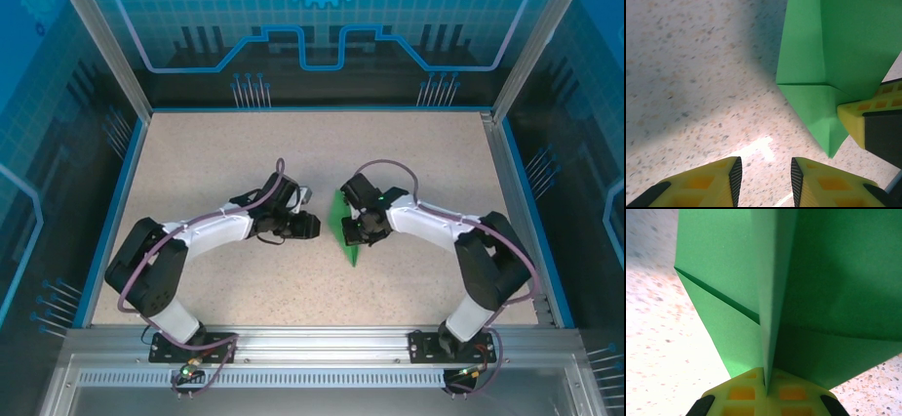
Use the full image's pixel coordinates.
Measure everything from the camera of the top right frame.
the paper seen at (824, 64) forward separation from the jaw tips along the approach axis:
7.7 centimeters.
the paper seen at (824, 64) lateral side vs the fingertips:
Right.
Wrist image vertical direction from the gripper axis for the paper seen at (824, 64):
Up.
